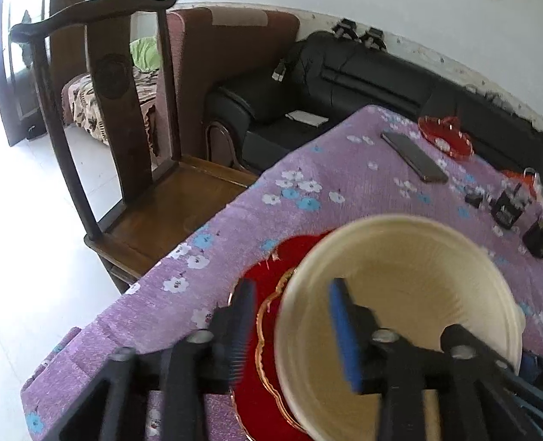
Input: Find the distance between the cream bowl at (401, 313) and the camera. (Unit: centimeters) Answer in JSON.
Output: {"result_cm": 13.6}
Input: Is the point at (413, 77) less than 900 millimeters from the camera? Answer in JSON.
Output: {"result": false}
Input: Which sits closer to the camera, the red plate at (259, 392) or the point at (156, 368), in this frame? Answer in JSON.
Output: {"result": "point at (156, 368)"}
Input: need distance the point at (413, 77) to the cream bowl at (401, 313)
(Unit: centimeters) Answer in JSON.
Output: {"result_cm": 149.7}
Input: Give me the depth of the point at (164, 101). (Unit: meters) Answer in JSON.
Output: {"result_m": 1.118}
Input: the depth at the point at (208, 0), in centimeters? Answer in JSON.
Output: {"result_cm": 161.3}
